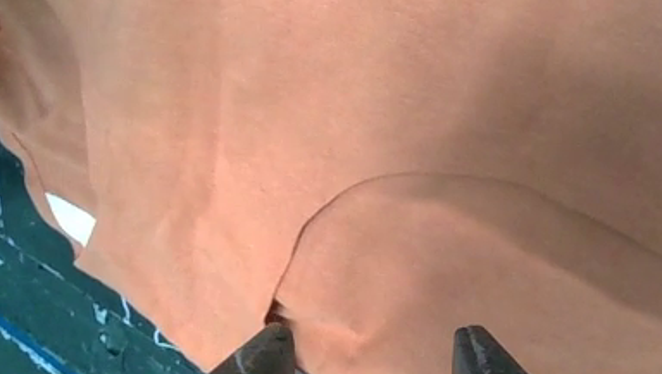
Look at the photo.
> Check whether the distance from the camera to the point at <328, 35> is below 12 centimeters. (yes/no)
no
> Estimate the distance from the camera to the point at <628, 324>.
16.1 centimeters
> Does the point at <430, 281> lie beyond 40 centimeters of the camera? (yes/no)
no
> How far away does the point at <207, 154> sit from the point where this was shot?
22.9 centimeters
